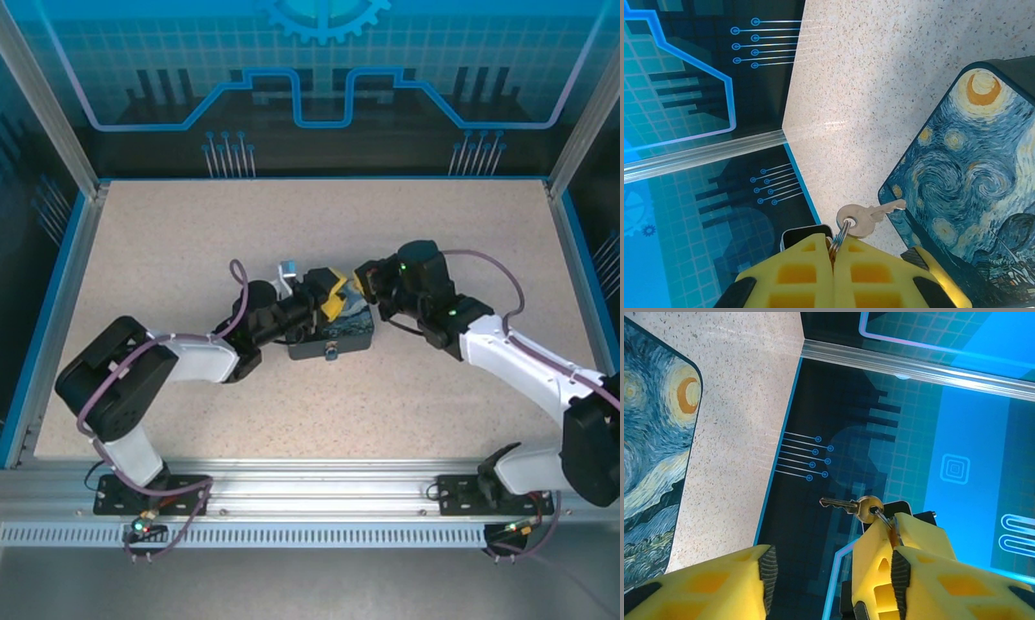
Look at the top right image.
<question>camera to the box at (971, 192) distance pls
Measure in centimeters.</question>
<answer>Somewhere near 16.7 centimeters.</answer>
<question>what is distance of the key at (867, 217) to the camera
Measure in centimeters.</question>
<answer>Somewhere near 9.3 centimeters.</answer>
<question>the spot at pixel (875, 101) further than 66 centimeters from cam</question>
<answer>No</answer>
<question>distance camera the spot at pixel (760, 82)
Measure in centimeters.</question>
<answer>The depth is 62.5 centimeters.</answer>
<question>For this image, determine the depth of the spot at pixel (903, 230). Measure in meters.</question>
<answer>The spot at pixel (903, 230) sits about 0.246 meters away.</answer>
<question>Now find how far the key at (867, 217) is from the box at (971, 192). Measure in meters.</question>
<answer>approx 0.109 meters</answer>
